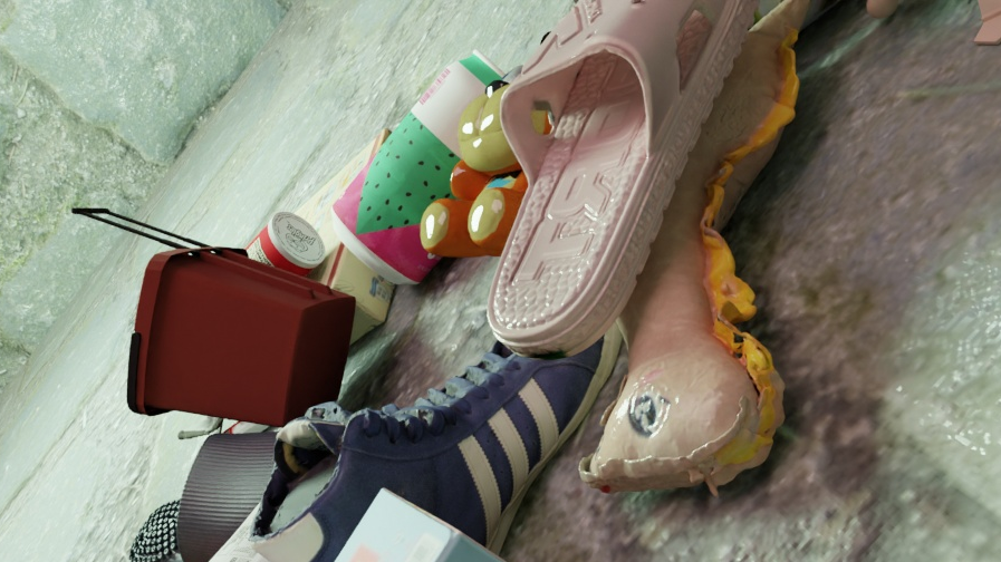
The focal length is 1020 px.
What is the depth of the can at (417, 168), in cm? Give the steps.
Opposite edges: (500, 73), (355, 255)
True size ~ 17.3 cm
Apparent size = sqrt((500 - 355)**2 + (255 - 73)**2) = 233 px
Depth = focal length * true size / apparent size = 1020 * 17.3 / 233 = 75.7 cm
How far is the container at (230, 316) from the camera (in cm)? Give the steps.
Opposite edges: (73, 212), (336, 291)
True size ~ 20.0 cm
Apparent size = sqrt((336 - 73)**2 + (291 - 212)**2) = 275 px
Depth = focal length * true size / apparent size = 1020 * 20.0 / 275 = 74.2 cm
